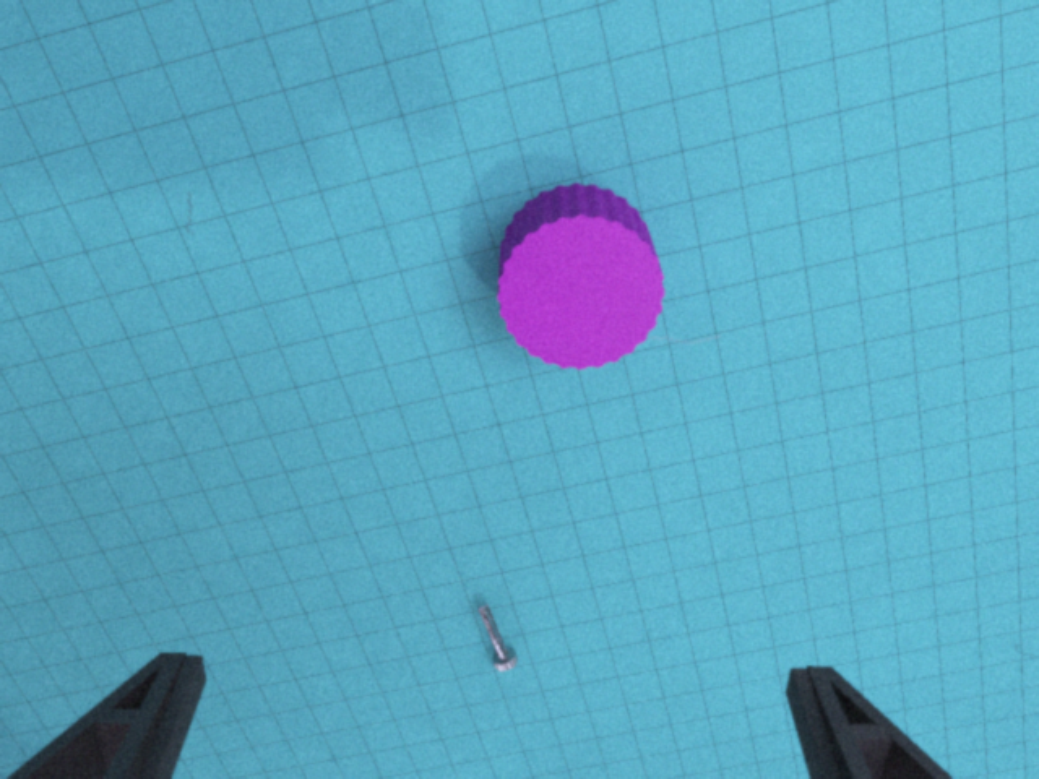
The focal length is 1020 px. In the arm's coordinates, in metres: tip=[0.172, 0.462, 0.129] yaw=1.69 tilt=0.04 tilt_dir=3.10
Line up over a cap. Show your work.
Cap: pixel (578, 276)
Where the gripper would land: (507, 289)
Gap right in the picture ≈ 0.016 m
Gap up in the picture ≈ 0.013 m
Picture right, in the arm's axes = (cos(yaw), sin(yaw)) = (cos(1.69), sin(1.69)) = (-0.119, 0.993)
Picture up, in the arm's axes = (-sin(yaw), cos(yaw)) = (-0.993, -0.119)
Move = gap right * picture right + gap up * picture up = 0.016 * (-0.119, 0.993) + 0.013 * (-0.993, -0.119) = (-0.015, 0.014) m
New position = tip + move = (0.172, 0.462) + (-0.015, 0.014) = (0.157, 0.476) m
Length of the move = sqrt((-0.015)^2 + 0.014^2) = 0.021 m
Lined up before the move (within 0.02 m)? 0.021 >= 0.02, so no
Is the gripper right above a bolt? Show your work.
Bolt: pixel (502, 651)
Where the gripper would land: (507, 289)
Gap right in the picture ≈ 0.001 m
Gap up in the picture ≈ -0.108 m
Picture right, in the arm's axes = (cos(yaw), sin(yaw)) = (cos(1.69), sin(1.69)) = (-0.119, 0.993)
Picture up, in the arm's axes = (-sin(yaw), cos(yaw)) = (-0.993, -0.119)
Move = gap right * picture right + gap up * picture up = 0.001 * (-0.119, 0.993) + (-0.108) * (-0.993, -0.119) = (0.107, 0.014) m
New position = tip + move = (0.172, 0.462) + (0.107, 0.014) = (0.279, 0.476) m
Length of the move = sqrt(0.107^2 + 0.014^2) = 0.108 m
Lined up (within 0.02 m)? 0.108 >= 0.02, so no
